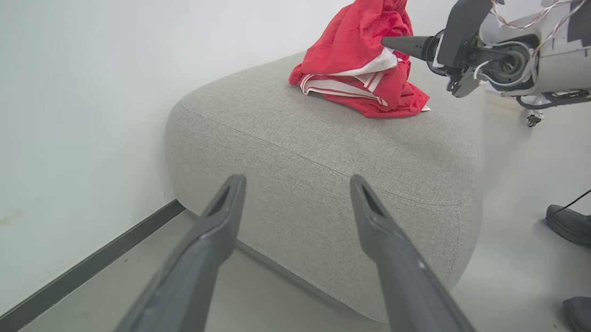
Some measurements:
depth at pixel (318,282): 16.8 inches.
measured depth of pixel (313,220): 14.5 inches.
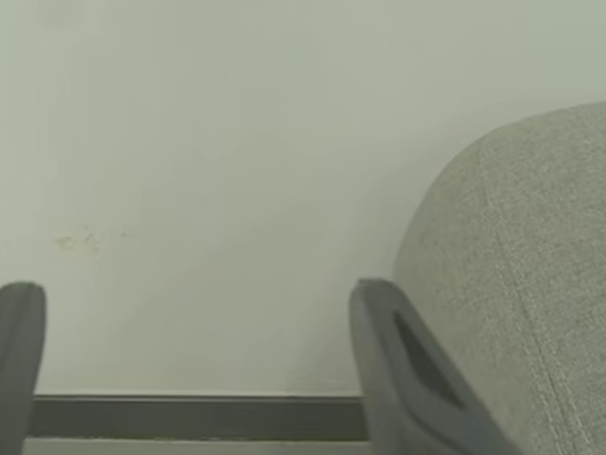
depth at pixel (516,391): 10.8 inches.
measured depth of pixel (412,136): 20.2 inches.
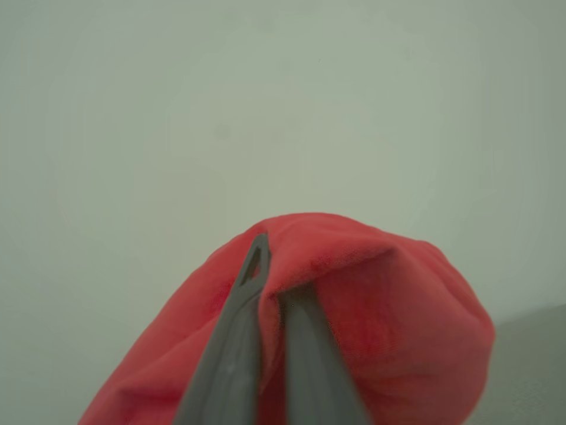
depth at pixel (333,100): 17.7 inches.
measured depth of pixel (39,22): 13.8 inches.
